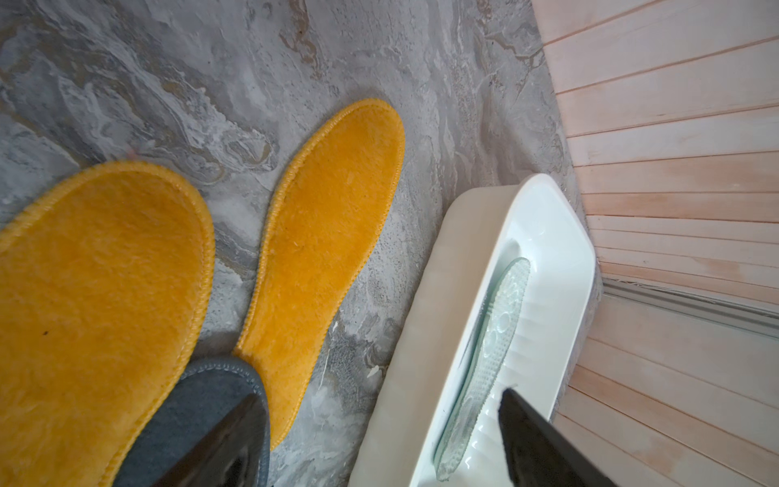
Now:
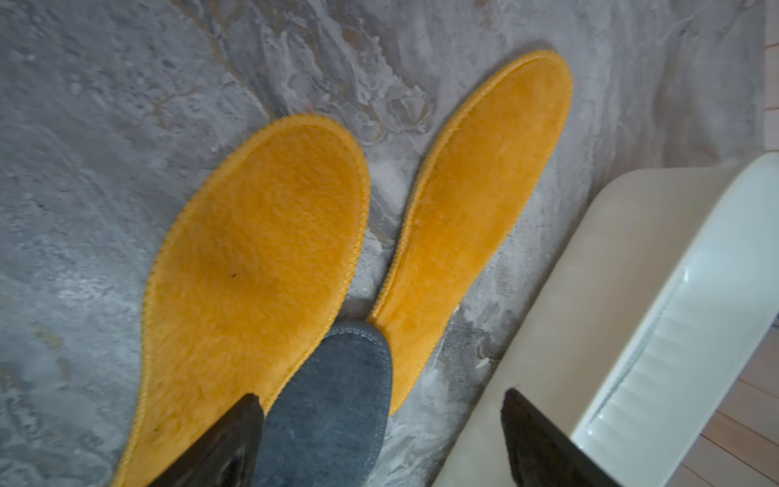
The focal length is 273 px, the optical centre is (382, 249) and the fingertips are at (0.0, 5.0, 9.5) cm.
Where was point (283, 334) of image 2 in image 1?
[122, 385]
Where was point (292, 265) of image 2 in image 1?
[125, 311]
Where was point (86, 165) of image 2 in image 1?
out of view
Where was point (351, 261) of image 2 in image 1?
[202, 298]
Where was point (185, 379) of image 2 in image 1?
out of view
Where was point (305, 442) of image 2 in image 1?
out of view
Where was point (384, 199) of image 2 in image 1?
[236, 234]
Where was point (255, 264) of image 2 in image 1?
[75, 317]
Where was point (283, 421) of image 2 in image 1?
[140, 481]
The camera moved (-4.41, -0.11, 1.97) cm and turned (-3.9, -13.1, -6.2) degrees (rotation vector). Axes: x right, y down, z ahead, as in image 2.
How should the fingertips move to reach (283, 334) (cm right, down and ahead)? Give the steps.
In image 1: (122, 385)
Lens distortion: small
Corrected for the turn = (122, 385) rotated by (3.9, 13.1, 6.2) degrees = (216, 323)
Parallax in x = 216 - 283 = -67 px
Pixels from centre = 216 - 382 = -166 px
Depth = (focal length * move right - pixels from centre * move ahead) / parallax = (273 * (-4.41) - (-166) * 1.97) / (-67) = (-1203.93 - (-327.02)) / (-67) = -876.91 / (-67) = 13.1 cm
Right of the camera ~ -4.7 cm
Down from the camera ~ 3.8 cm
Offset = (right, down, depth) - fingertips = (-4.7, 3.8, 13.1) - (0.0, 5.0, 9.5) = (-4.7, -1.2, 3.6) cm
If I closed now, would that point be between the fingertips? no
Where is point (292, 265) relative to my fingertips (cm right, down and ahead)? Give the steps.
In image 1: (125, 311)
Lens distortion: small
Corrected for the turn = (125, 311) rotated by (3.9, 13.1, 6.2) degrees = (222, 263)
Parallax in x = 222 - 292 = -70 px
Pixels from centre = 222 - 382 = -160 px
Depth = (focal length * move right - pixels from centre * move ahead) / parallax = (273 * (-4.41) - (-160) * 1.97) / (-70) = (-1203.93 - (-315.2)) / (-70) = -888.73 / (-70) = 12.7 cm
Right of the camera = (x - centre x) * depth / focal length = (292 - 382) * 12.7 / 273 = -4.2 cm
Down from the camera = (y - centre y) * depth / focal length = (265 - 249) * 12.7 / 273 = 0.7 cm
Offset = (right, down, depth) - fingertips = (-4.2, 0.7, 12.7) - (0.0, 5.0, 9.5) = (-4.2, -4.3, 3.2) cm
If I closed now, would that point be between the fingertips? no
